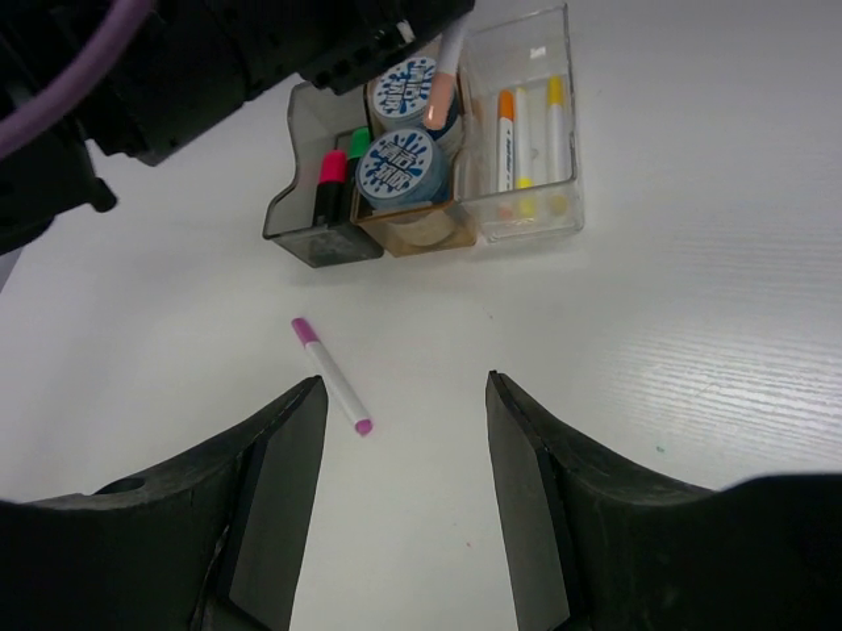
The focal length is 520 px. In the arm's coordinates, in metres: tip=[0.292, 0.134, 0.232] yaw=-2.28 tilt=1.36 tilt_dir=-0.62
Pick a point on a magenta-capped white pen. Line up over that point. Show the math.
Magenta-capped white pen: pixel (340, 388)
Going straight down, the gripper lands at: (553, 489)
Offset right in the image ~ -0.151 m
Offset up in the image ~ 0.085 m
Image right, in the arm's axes = (cos(yaw), sin(yaw)) = (cos(-2.28), sin(-2.28)) = (-0.651, -0.759)
Image up, in the arm's axes = (-sin(yaw), cos(yaw)) = (0.759, -0.651)
Move = offset right * image right + offset up * image up = -0.151 * (-0.651, -0.759) + 0.085 * (0.759, -0.651) = (0.163, 0.059) m
Goal = tip + move = (0.292, 0.134) + (0.163, 0.059) = (0.455, 0.193) m
Length of the move = sqrt(0.163**2 + 0.059**2) = 0.173 m
Already lined up (within 0.02 m)? 0.173 >= 0.02, so no
